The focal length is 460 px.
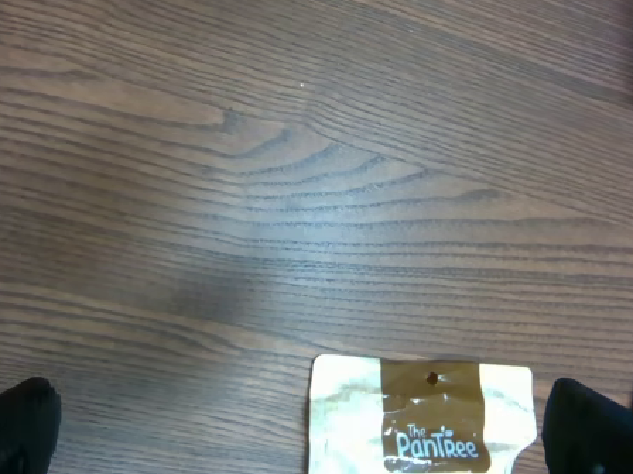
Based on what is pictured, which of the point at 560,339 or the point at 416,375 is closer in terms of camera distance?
the point at 416,375

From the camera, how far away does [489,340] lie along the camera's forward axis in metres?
0.312

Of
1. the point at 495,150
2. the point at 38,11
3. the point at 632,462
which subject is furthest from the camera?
the point at 495,150

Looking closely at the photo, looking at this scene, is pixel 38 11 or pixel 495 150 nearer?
pixel 38 11

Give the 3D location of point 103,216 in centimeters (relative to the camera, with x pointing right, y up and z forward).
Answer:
(-11.9, 1.1, 25.0)

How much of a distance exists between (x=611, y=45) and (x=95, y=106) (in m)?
0.349

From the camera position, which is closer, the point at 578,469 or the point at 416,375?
the point at 578,469

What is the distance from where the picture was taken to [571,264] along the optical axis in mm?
328

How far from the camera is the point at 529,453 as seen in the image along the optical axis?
32.1 centimetres

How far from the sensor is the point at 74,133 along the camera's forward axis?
0.246 m

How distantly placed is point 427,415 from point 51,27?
0.312 metres

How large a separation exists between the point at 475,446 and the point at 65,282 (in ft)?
0.857

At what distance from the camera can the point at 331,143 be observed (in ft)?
0.930

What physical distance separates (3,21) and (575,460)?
1.003 feet

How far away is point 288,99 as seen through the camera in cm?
27.7

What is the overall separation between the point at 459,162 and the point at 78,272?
24.3 centimetres

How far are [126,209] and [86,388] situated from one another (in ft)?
0.337

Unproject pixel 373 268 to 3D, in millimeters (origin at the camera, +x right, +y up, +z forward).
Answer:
(36, -20, 291)

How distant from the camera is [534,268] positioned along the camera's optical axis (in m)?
0.321

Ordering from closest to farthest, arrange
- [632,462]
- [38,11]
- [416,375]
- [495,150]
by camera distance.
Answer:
[632,462] → [38,11] → [416,375] → [495,150]

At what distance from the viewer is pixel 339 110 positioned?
0.935 feet

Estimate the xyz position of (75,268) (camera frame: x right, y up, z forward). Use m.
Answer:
(-0.133, -0.018, 0.246)

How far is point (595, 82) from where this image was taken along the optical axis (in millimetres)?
333
